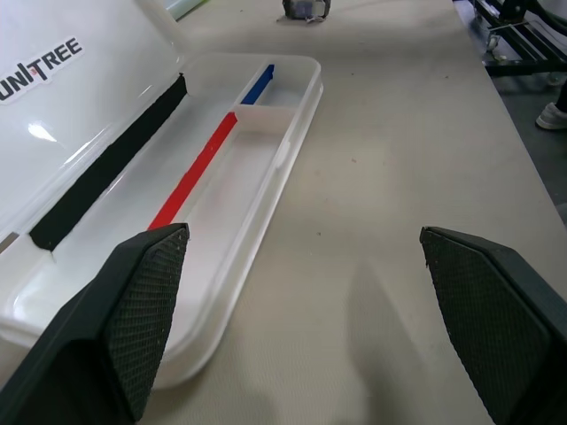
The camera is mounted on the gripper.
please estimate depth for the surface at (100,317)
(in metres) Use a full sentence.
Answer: The camera is separated from the surface at (100,317) by 0.058 m.
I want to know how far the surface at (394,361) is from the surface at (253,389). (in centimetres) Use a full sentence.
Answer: Measured point to point, the surface at (394,361) and the surface at (253,389) are 4.4 cm apart.
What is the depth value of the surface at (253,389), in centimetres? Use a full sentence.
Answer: In camera coordinates, the surface at (253,389) has a depth of 10.6 cm.
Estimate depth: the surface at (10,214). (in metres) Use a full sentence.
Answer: The surface at (10,214) lies at roughly 0.131 m from the camera.
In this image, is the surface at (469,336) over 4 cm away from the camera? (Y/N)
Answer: Y
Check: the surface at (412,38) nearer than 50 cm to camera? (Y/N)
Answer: Y
